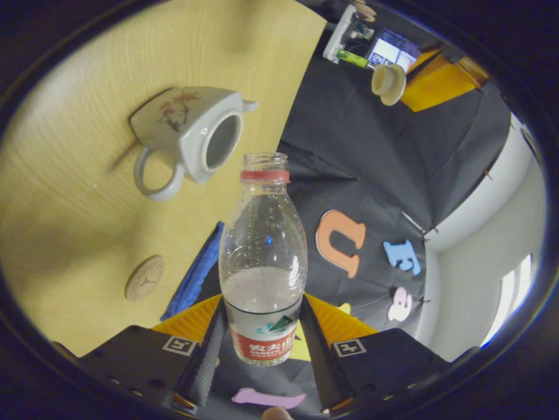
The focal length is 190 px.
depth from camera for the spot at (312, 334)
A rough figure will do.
87 mm

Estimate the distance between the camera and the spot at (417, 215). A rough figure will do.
1135 mm

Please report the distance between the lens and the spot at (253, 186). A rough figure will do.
106 mm

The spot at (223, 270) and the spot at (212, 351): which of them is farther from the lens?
The spot at (223, 270)

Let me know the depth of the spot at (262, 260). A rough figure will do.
99 mm

